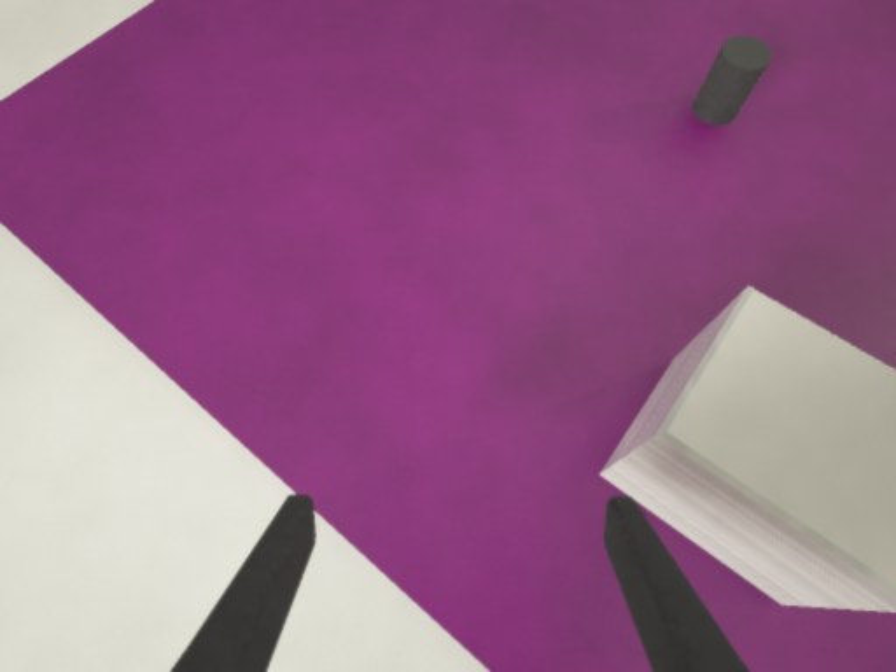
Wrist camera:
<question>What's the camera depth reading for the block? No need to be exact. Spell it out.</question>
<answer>twelve centimetres</answer>
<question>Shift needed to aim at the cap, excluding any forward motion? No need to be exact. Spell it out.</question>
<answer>ten centimetres to the right, eleven centimetres up</answer>
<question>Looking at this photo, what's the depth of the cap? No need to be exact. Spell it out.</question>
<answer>twenty-two centimetres</answer>
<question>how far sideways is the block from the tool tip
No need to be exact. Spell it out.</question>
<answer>seven centimetres to the right</answer>
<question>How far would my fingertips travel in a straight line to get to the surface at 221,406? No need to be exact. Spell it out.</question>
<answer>ten centimetres</answer>
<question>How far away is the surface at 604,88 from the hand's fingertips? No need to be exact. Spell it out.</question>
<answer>twenty centimetres</answer>
